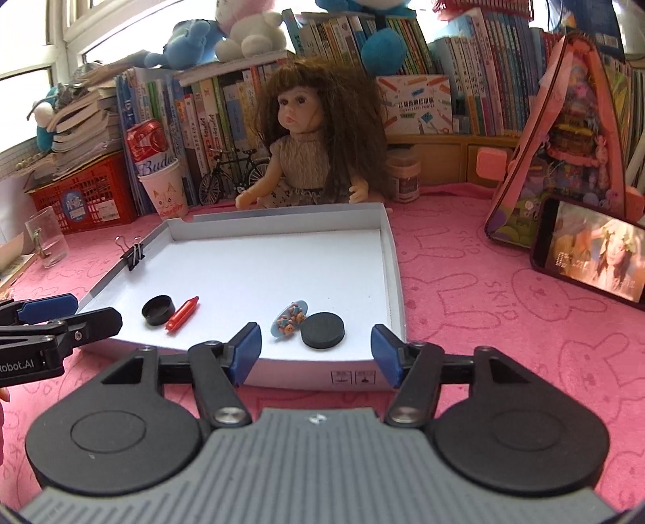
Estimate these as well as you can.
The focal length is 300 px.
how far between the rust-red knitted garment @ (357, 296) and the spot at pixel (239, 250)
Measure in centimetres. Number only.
Not in frame.
